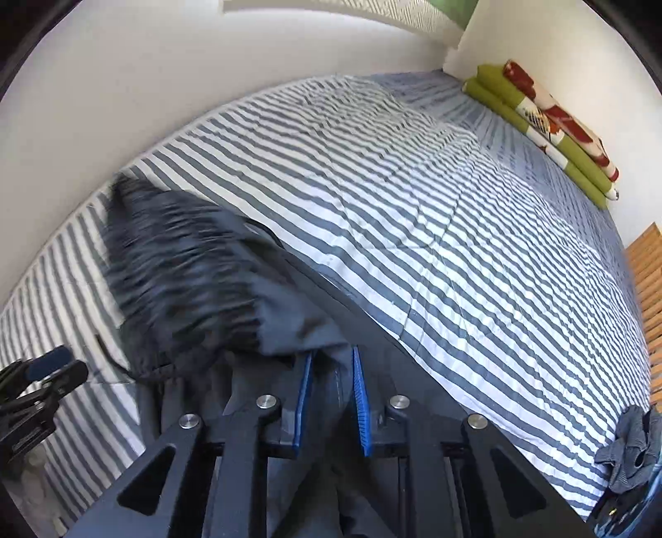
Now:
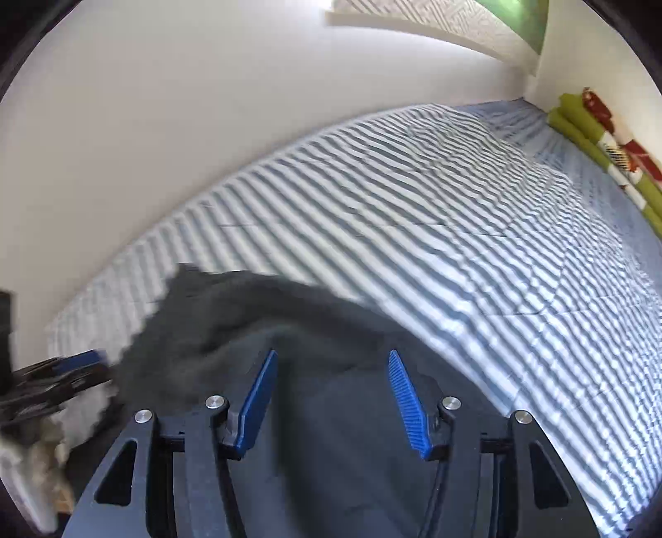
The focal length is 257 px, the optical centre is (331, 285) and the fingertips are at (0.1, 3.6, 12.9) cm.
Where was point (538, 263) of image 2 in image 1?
[426, 203]
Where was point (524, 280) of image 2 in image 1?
[409, 218]
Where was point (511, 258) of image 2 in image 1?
[394, 200]
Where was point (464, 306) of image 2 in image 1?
[339, 241]
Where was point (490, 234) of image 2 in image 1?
[373, 181]
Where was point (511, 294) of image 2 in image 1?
[393, 229]
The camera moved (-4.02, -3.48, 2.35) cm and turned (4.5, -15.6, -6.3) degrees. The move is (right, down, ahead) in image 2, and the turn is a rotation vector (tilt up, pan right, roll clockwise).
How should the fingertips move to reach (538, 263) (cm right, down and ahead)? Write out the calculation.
Match in image 1: (426, 203)
Lens distortion: noticeable, but triangulation still works here
Without the rotation = (426, 203) rotated by (-4.5, 15.6, 6.3) degrees = (523, 230)
Parallax in y = 230 - 263 = -33 px
Pixels from centre = 230 - 285 = -55 px
Depth = (focal length * move down - pixels from centre * move ahead) / parallax = (257 * (-3.48) - (-55) * 2.35) / (-33) = (-894.36 - (-129.25)) / (-33) = -765.11 / (-33) = 23.2 cm
Right of the camera ~ 24.6 cm
Down from the camera ~ -2.7 cm
Offset = (right, down, depth) - fingertips = (24.6, -2.7, 23.2) - (0.1, 3.6, 12.9) = (24.5, -6.3, 10.3) cm
Would the fingertips close on that exact spot? no
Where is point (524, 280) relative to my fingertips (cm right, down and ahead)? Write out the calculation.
Match in image 1: (409, 218)
Lens distortion: too large to triangulate
Depth by eye ~ 21.2 cm
Right of the camera ~ 20.1 cm
Down from the camera ~ -0.5 cm
Offset = (right, down, depth) - fingertips = (20.1, -0.5, 21.2) - (0.1, 3.6, 12.9) = (20.0, -4.1, 8.3) cm
Would the fingertips close on that exact spot? no
